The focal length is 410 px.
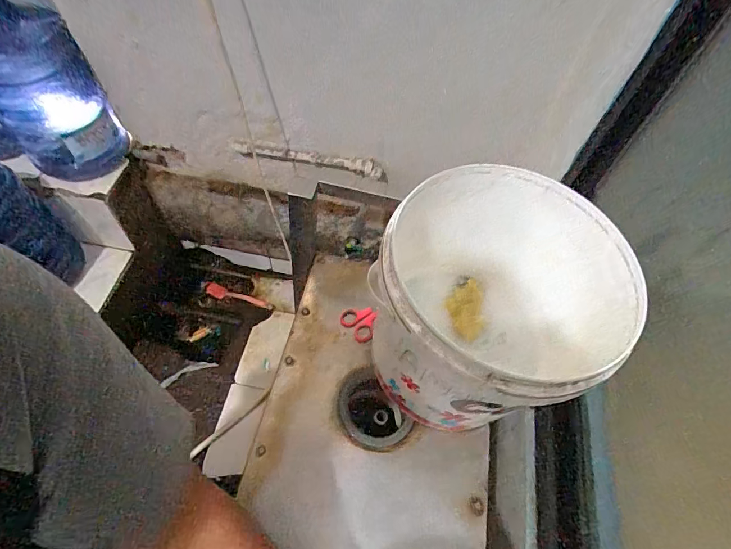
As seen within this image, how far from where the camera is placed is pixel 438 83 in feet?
2.45

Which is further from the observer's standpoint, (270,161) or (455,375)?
(270,161)

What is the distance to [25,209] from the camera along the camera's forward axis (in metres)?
1.16

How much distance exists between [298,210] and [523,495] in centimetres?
96.9

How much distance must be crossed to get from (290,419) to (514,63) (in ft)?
2.51

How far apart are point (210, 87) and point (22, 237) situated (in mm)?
736

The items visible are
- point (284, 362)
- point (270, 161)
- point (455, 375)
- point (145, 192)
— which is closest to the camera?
point (455, 375)

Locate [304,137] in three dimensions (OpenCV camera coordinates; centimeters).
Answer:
(-17.7, -40.1, 120.2)

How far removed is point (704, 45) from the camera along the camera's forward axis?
0.53 m

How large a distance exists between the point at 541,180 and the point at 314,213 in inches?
32.93

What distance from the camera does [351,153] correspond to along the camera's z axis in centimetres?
116.0

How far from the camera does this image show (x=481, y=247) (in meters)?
0.71

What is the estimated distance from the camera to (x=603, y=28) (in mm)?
797

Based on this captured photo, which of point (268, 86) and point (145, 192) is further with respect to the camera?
point (145, 192)

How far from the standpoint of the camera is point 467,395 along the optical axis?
0.49m

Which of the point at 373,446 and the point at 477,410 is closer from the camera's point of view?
the point at 477,410

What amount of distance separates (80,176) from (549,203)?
46.83 inches

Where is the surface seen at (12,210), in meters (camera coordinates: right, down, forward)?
(-0.995, -0.182, 1.158)

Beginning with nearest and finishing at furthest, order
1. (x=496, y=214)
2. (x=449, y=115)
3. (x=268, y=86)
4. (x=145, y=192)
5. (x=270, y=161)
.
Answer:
(x=496, y=214) → (x=449, y=115) → (x=268, y=86) → (x=270, y=161) → (x=145, y=192)

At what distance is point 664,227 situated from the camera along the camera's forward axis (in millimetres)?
721

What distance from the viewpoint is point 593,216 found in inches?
22.28

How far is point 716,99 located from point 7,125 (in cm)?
144.9

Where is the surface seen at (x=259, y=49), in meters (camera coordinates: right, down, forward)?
(-0.228, -0.481, 0.881)
